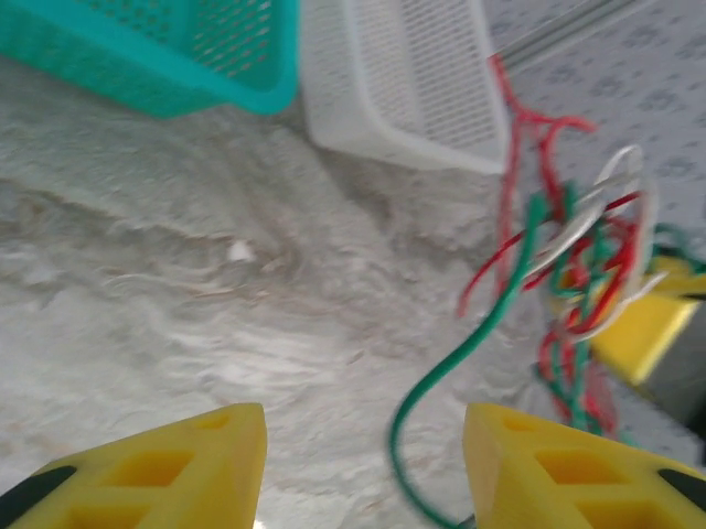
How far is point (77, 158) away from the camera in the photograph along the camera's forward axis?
0.266 meters

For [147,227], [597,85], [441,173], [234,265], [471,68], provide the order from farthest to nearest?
[597,85] → [441,173] → [471,68] → [234,265] → [147,227]

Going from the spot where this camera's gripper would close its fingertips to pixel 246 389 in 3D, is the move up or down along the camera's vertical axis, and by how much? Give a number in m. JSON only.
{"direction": "down", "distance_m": 0.057}

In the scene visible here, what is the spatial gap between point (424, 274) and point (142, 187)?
1.046 feet

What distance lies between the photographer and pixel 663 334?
5.89 inches

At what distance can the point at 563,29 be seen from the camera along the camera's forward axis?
77.5 centimetres

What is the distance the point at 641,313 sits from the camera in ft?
0.502

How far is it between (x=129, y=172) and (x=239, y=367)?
15.5 cm

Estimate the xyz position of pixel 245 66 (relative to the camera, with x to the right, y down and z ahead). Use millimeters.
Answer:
(-74, -130, 282)

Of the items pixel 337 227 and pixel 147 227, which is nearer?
pixel 147 227

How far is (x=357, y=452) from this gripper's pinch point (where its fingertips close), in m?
0.317

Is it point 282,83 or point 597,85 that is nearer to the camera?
point 282,83

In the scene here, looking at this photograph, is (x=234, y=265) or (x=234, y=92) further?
(x=234, y=265)

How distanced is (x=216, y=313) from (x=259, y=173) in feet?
0.413

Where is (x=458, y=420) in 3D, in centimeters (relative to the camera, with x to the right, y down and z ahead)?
(11.6, 18.1, 50.2)

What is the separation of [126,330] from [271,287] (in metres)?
0.115

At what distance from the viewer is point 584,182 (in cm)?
76.9

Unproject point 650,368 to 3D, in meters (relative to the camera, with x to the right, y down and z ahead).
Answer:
(0.105, 0.037, 0.154)

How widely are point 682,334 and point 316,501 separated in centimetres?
29.1

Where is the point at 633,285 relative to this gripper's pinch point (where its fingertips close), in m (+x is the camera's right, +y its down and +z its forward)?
(0.095, -0.028, 0.057)

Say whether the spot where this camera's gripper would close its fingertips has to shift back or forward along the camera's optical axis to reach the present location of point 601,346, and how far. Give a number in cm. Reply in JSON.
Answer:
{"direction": "forward", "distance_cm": 6.8}

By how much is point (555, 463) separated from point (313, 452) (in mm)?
310

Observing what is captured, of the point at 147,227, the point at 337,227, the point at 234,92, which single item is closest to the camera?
the point at 234,92

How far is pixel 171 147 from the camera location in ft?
1.026

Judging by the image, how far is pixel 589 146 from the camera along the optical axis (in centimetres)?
76.4

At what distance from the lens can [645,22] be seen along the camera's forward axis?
0.708 meters

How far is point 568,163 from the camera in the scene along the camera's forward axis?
0.788 meters
